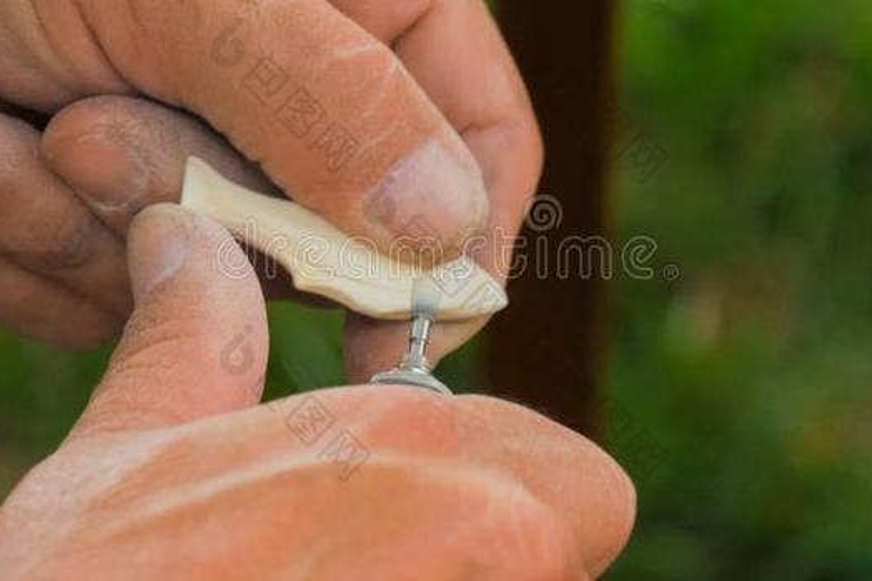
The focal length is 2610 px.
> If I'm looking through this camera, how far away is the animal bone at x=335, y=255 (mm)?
around 377 mm
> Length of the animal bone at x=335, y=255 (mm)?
around 48 mm
